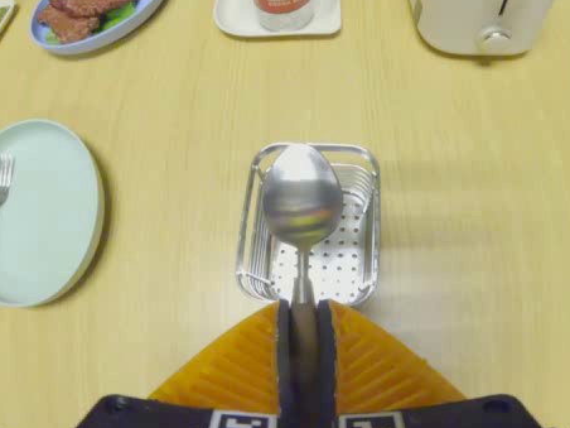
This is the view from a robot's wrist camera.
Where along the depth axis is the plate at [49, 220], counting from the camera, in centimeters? 34.8 centimeters
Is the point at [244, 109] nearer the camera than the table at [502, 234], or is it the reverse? the table at [502, 234]
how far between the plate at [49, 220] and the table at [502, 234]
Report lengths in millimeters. 402 millimeters
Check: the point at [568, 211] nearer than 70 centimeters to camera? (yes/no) yes
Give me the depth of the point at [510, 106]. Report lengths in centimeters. 32.6 centimeters
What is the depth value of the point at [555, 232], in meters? 0.287 meters
